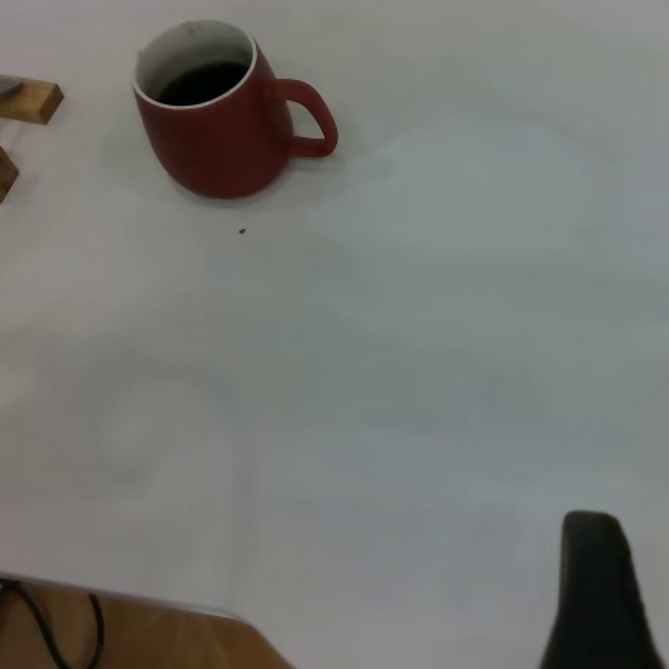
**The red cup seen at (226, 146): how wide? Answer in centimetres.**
9.0

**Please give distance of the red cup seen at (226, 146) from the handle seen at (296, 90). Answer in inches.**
2.3

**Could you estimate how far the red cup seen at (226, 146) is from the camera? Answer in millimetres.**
557

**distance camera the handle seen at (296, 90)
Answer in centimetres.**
56.5

